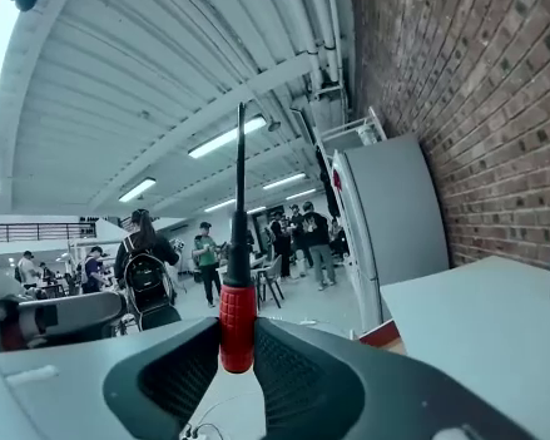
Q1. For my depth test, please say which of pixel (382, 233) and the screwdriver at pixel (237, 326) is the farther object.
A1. Pixel (382, 233).

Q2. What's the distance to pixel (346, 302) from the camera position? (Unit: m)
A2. Pixel (346, 302) sits about 2.399 m away.

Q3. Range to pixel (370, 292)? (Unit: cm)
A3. About 119.4 cm from the camera.

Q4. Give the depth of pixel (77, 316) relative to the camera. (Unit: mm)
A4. 97 mm or so.

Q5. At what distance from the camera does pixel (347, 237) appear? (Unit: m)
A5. 1.718 m.

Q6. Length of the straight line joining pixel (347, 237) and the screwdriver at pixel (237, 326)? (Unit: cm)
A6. Straight line: 176.4 cm.

